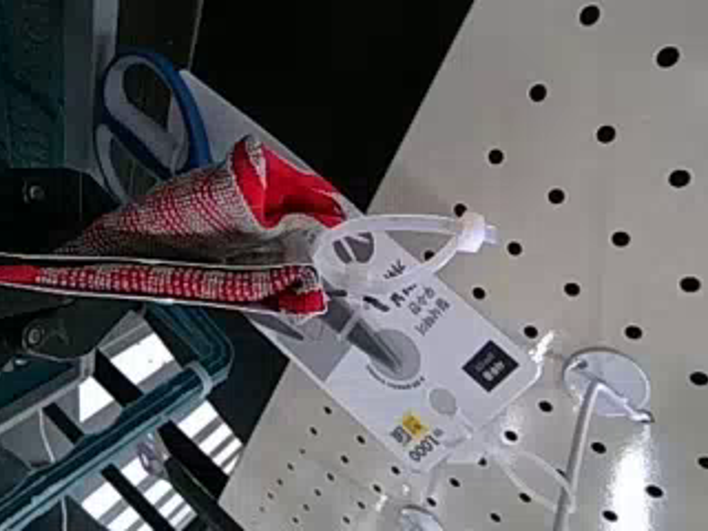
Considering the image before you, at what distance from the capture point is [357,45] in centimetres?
22.1

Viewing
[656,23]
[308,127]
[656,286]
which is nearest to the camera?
[656,23]

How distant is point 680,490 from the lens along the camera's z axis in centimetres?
22.2

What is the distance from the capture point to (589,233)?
0.196m

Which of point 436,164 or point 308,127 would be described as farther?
point 308,127

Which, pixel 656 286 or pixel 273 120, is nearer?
pixel 656 286

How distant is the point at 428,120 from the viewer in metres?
0.215

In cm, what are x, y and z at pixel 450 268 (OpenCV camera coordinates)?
(4.7, 0.2, 23.6)

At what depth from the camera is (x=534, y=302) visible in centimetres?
22.0

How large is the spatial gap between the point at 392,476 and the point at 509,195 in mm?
217

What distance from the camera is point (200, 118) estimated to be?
10.13 inches

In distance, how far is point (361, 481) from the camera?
35.2cm

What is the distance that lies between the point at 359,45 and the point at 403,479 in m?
0.269

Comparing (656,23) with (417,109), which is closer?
(656,23)

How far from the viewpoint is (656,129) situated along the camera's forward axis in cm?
17.2

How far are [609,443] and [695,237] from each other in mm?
109

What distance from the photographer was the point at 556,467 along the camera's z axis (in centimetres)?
25.2

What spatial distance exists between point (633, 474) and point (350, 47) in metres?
0.243

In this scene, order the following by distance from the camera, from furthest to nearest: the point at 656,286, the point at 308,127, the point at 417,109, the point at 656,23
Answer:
the point at 308,127 → the point at 417,109 → the point at 656,286 → the point at 656,23

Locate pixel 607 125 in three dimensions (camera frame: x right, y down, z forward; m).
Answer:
(0.094, -0.052, 0.180)

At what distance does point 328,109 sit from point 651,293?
166 millimetres

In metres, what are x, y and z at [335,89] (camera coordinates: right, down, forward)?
(-0.009, -0.087, 0.235)

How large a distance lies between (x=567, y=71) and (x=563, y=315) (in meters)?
0.102
